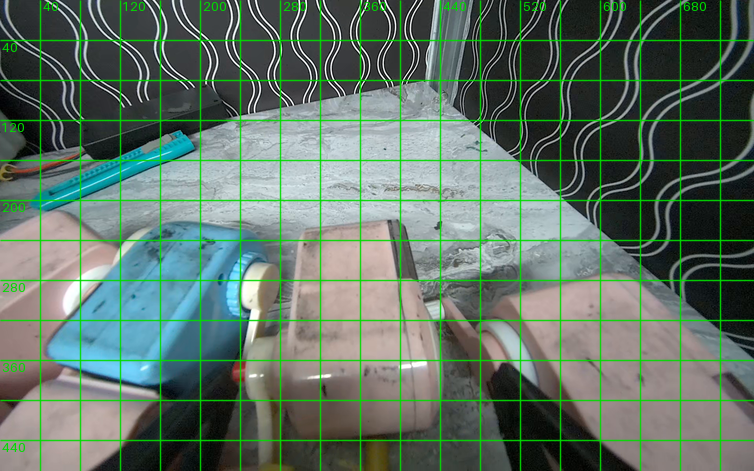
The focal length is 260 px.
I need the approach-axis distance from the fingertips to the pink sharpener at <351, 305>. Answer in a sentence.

Along the tool axis, the pink sharpener at <351, 305> sits beyond the tool tip by 22 mm.

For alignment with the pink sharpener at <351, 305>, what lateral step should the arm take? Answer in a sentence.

Seen from the wrist camera, the pink sharpener at <351, 305> is offset from the fingertips by 8 mm left.

